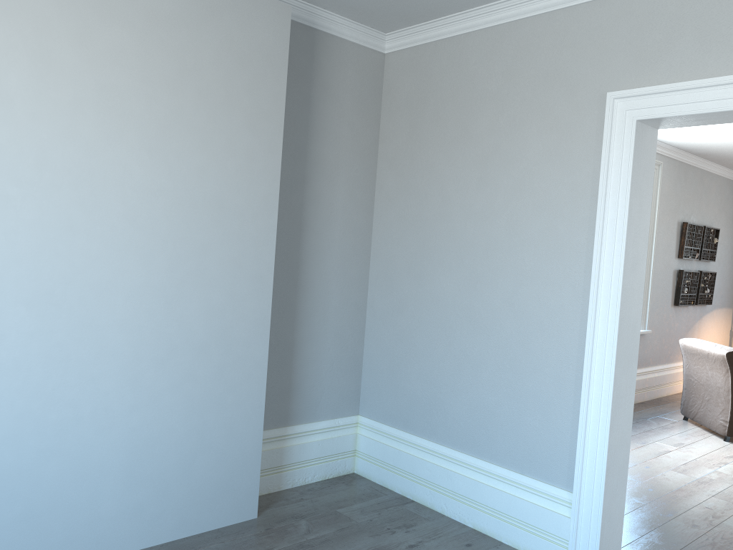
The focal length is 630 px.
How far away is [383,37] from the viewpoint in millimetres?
3892

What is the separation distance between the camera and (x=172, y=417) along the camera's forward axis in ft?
9.53

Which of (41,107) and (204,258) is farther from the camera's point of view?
(204,258)

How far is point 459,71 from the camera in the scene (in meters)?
3.55

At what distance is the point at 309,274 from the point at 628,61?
1991 mm

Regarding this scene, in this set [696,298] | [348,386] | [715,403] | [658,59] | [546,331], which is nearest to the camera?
[658,59]

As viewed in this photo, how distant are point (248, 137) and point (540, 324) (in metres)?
1.69

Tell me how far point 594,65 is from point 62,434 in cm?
283

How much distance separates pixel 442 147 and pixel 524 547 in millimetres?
2149

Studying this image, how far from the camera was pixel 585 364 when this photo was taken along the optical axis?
2890mm

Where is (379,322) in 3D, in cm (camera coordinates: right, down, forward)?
(8, 32, 397)

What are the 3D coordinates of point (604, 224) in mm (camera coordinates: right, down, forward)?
(1073, -209, 2860)

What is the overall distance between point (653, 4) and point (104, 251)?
101 inches

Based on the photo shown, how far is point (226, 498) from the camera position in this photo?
3.13m

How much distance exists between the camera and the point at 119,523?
9.11 ft

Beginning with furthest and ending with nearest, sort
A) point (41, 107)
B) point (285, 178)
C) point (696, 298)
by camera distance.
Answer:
point (696, 298) → point (285, 178) → point (41, 107)

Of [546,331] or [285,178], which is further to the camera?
[285,178]

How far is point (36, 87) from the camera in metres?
2.43

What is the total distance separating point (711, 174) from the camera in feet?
25.3

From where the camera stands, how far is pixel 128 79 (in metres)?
2.66

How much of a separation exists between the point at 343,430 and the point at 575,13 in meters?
2.67

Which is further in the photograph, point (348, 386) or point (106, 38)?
point (348, 386)

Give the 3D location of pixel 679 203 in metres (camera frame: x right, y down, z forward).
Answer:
(3.54, -0.76, 7.17)
